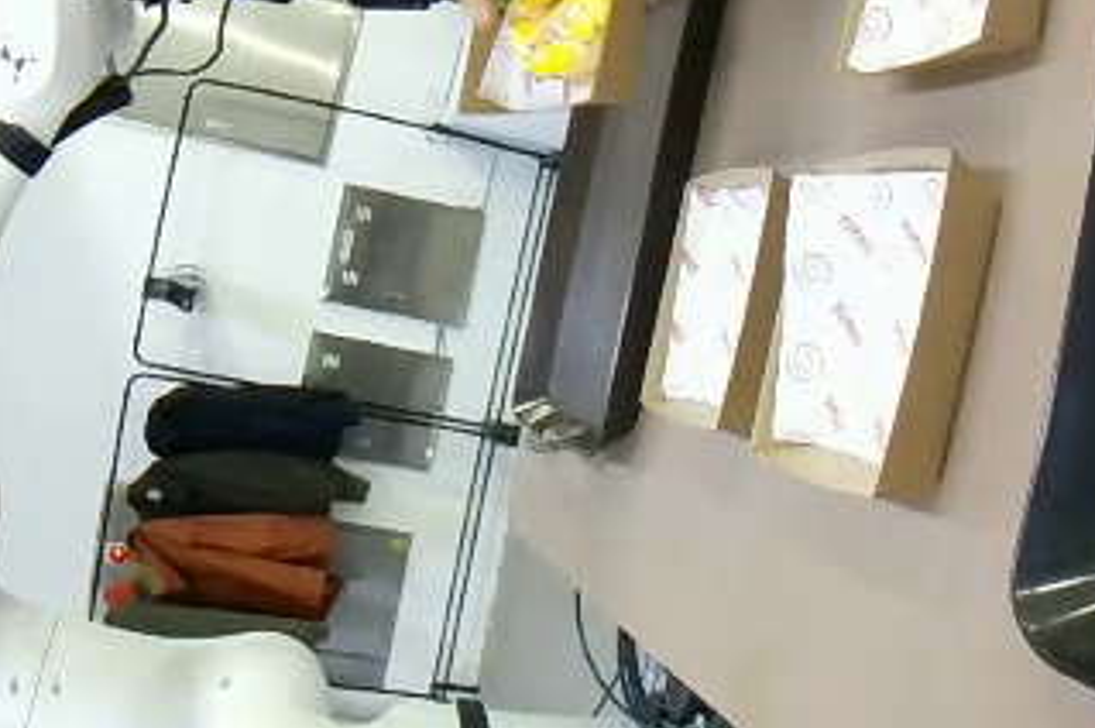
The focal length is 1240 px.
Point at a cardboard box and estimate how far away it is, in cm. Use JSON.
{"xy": [753, 293], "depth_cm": 63.7}
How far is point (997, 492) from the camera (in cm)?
45.7
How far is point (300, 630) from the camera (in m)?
4.071
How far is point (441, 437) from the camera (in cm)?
431.7
